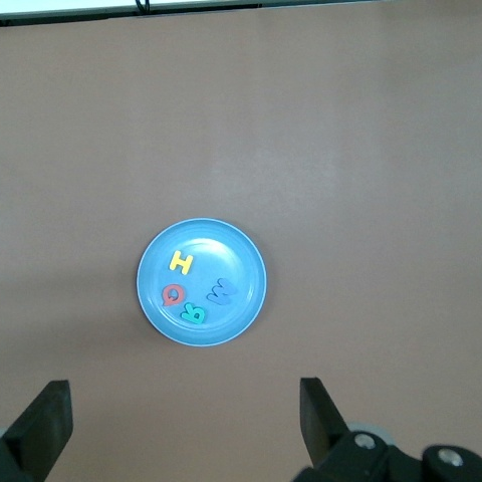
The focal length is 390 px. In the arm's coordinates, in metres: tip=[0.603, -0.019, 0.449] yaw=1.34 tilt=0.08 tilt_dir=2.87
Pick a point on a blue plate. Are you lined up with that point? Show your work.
Blue plate: at (202, 270)
Where the gripper would land: (202, 269)
Offset right in the picture: about 0.000 m
Offset up in the picture: about -0.002 m
Picture right, in the arm's axes = (cos(yaw), sin(yaw)) = (cos(1.34), sin(1.34)) = (0.229, 0.973)
Picture up, in the arm's axes = (-sin(yaw), cos(yaw)) = (-0.973, 0.229)
Move = offset right * picture right + offset up * picture up = 0.000 * (0.229, 0.973) + (-0.002) * (-0.973, 0.229) = (0.002, 0.000) m
New position = tip + move = (0.603, -0.019) + (0.002, 0.000) = (0.605, -0.019) m
Length of the move = sqrt(0.002^2 + 0.000^2) = 0.002 m
Lined up (within 0.02 m)? 0.002 < 0.02, so yes
